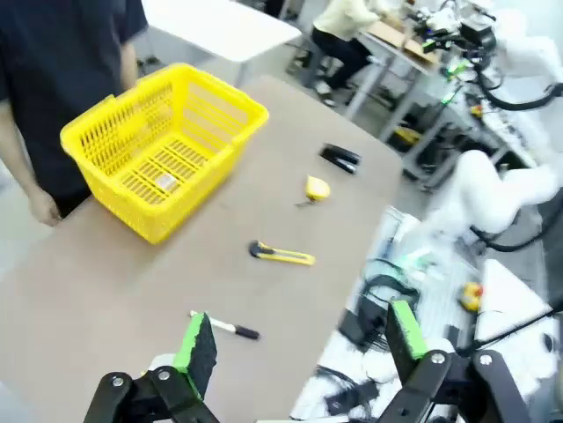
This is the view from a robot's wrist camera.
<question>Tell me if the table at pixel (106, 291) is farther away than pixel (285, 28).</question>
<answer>no</answer>
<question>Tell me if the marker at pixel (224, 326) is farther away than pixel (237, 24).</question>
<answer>no</answer>
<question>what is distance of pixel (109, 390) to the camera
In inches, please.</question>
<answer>3.2 in</answer>
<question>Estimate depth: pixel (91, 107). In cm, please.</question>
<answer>62.4 cm</answer>
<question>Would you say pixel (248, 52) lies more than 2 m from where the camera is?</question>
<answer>no</answer>
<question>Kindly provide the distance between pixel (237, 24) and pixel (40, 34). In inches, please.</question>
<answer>42.3 in</answer>
